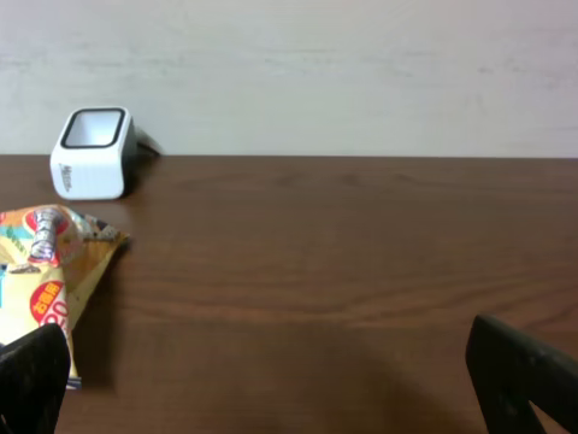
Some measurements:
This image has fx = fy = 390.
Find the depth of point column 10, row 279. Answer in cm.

Around 22.8 cm.

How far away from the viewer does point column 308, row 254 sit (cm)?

Around 39.7 cm.

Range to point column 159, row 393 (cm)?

Around 26.1 cm.

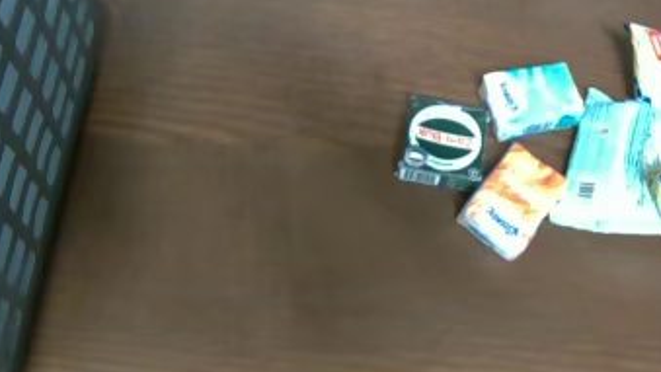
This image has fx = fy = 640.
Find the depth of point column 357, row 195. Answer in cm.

Around 48.5 cm.

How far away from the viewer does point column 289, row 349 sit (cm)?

Around 43.6 cm.

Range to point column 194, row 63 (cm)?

Around 53.1 cm.

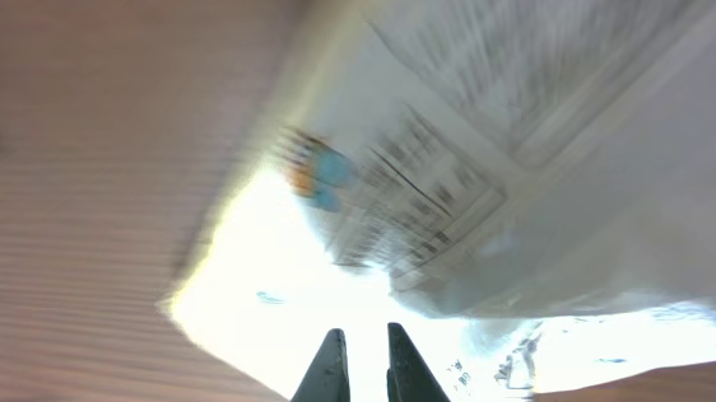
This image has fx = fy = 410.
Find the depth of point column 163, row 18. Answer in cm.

Around 10.9 cm.

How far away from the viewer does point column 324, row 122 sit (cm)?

Around 12.2 cm.

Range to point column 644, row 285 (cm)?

Around 13.2 cm.

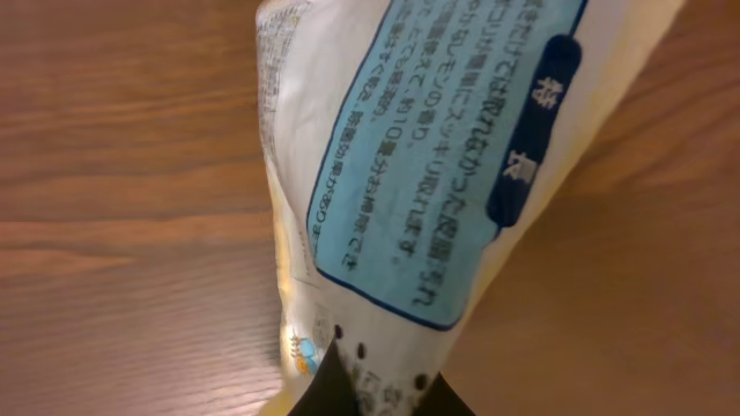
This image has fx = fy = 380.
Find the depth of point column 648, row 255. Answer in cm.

Around 23.8 cm.

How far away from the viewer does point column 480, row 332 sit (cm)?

Around 22.2 cm.

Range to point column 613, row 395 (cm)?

Around 23.2 cm.

